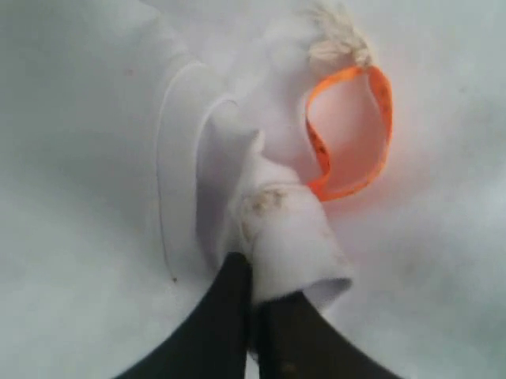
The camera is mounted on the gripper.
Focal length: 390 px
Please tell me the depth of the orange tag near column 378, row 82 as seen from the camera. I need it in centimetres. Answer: ~12.5 cm
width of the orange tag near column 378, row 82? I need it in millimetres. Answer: ~27 mm
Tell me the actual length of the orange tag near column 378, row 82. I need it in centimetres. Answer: ~4.2 cm
